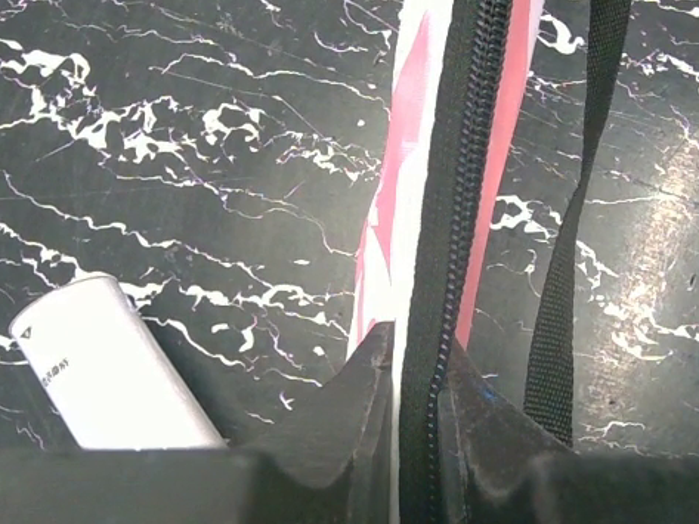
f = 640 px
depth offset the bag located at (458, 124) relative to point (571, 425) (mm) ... -275
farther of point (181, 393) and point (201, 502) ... point (181, 393)
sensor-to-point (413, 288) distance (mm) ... 113
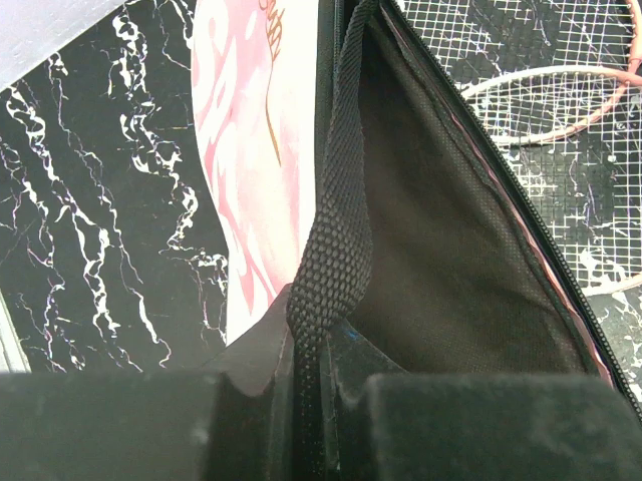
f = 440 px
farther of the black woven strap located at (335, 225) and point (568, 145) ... point (568, 145)
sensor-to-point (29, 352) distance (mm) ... 462
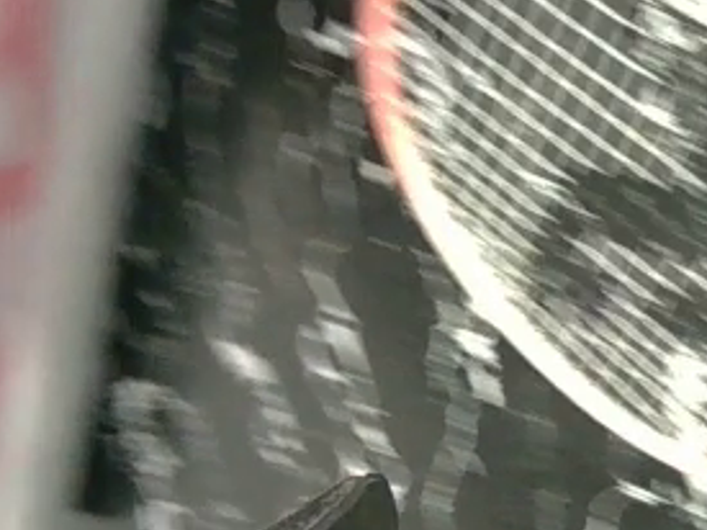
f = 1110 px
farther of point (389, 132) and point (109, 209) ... point (109, 209)
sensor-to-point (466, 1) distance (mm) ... 372
